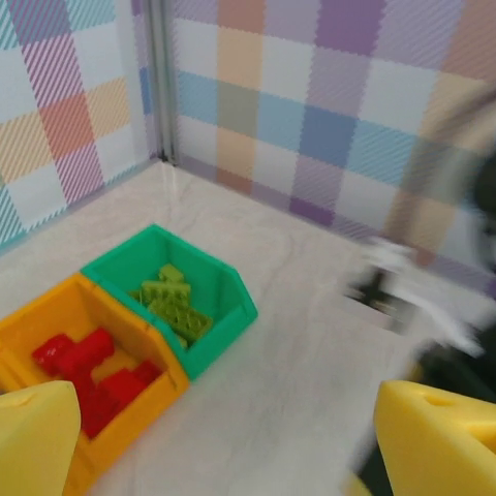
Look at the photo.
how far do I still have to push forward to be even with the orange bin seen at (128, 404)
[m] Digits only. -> 0.219
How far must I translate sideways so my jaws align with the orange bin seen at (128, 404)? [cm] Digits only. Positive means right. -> -9.2
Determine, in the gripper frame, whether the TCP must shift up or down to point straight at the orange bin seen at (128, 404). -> down
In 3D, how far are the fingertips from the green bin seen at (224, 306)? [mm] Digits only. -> 423
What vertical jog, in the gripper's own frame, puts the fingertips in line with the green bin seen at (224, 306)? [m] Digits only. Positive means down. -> 0.218
